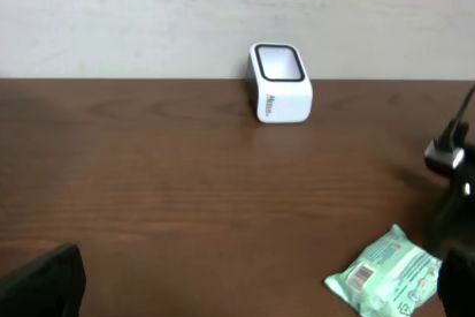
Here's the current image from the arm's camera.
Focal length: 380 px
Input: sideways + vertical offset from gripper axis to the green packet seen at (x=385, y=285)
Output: right 11.9 cm, down 20.7 cm
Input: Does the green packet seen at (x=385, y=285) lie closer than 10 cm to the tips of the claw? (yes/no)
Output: no
